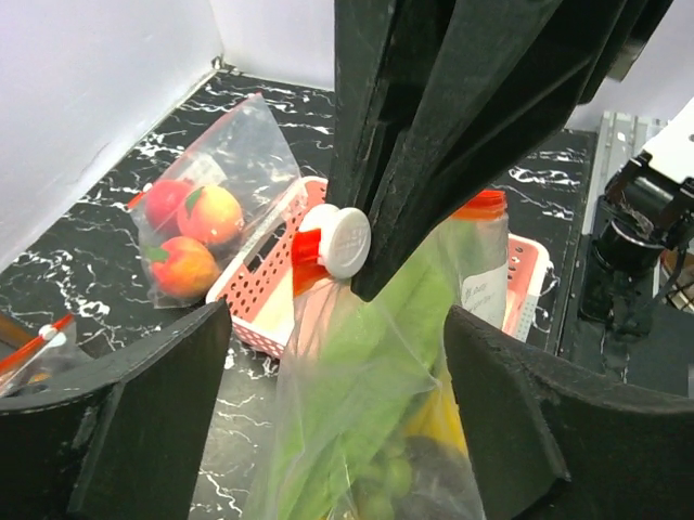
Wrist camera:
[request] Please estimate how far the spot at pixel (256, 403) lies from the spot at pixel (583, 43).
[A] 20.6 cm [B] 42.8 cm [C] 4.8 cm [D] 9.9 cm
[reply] B
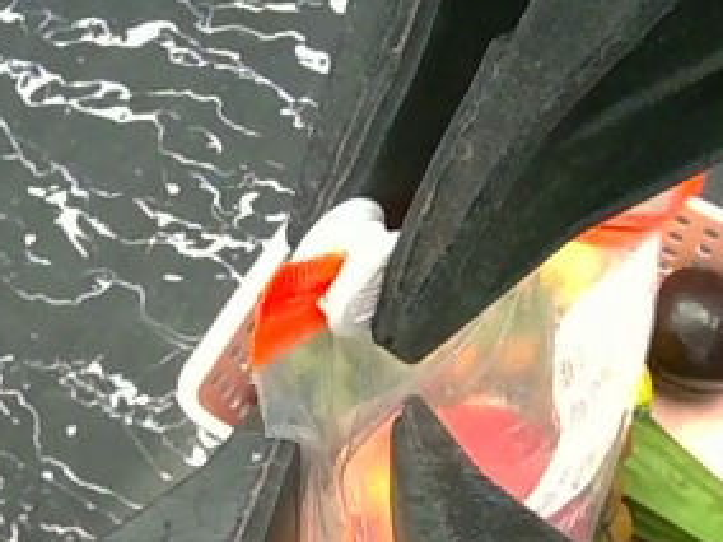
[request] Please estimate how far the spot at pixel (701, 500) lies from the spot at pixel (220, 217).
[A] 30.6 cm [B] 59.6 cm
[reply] A
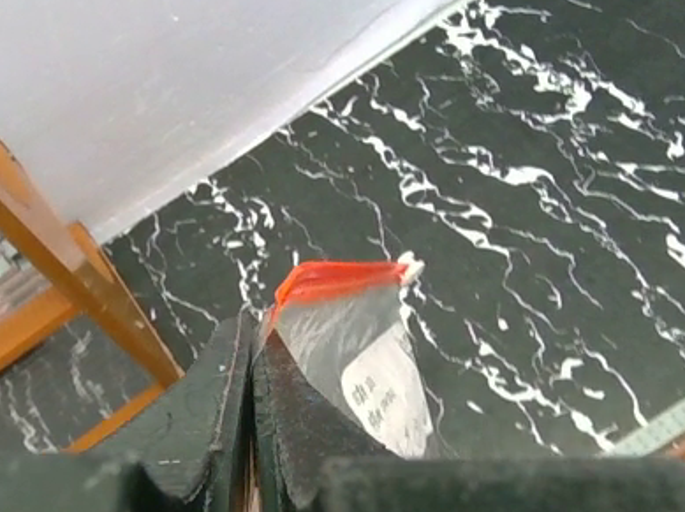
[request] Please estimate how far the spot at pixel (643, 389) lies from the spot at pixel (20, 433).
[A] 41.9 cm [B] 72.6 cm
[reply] A
